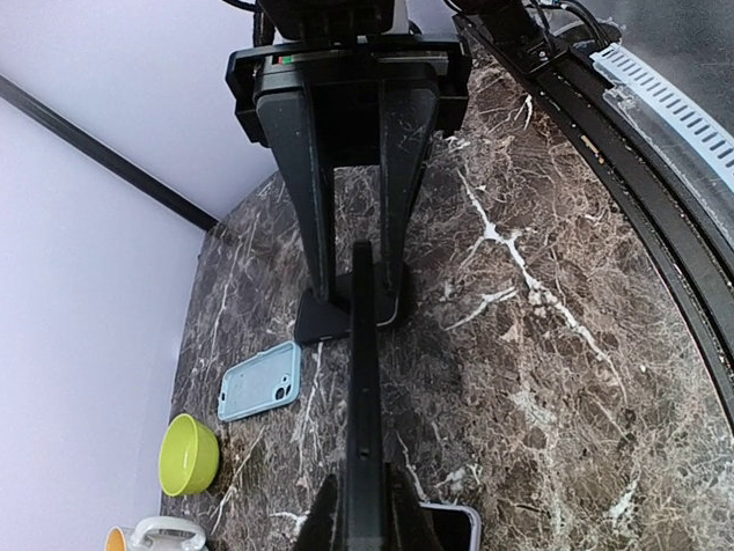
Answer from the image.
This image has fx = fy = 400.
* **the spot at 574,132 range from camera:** 13.2 inches
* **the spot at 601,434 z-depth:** 8.4 inches
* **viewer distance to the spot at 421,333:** 13.8 inches
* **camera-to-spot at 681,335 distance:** 8.1 inches
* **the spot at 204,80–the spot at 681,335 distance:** 32.2 inches
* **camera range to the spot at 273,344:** 19.3 inches
